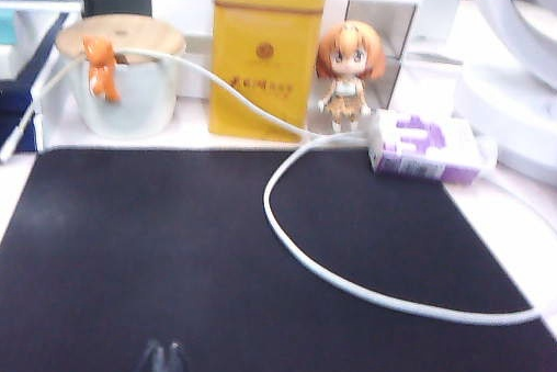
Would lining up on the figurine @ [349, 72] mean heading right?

Yes

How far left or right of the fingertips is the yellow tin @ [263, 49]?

4.0 centimeters to the right

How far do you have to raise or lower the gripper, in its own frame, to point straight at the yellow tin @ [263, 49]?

5.3 centimeters down

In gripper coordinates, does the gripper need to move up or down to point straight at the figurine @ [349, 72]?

Down

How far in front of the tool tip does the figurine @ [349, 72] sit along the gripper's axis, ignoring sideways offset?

Roughly 33.5 centimeters

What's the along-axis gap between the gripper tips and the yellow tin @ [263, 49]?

Roughly 32.1 centimeters

